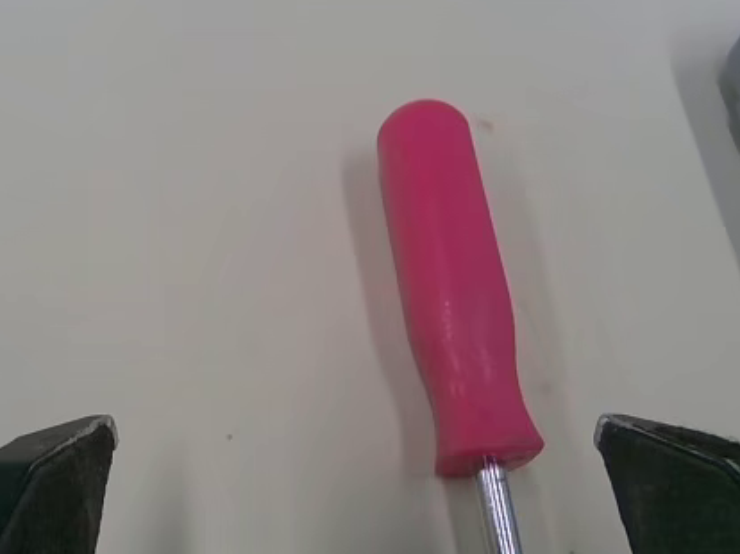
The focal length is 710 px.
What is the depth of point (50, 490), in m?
0.08
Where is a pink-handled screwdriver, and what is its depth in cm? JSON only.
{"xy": [449, 267], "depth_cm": 14.2}
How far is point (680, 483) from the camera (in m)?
0.08
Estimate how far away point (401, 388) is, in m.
0.15
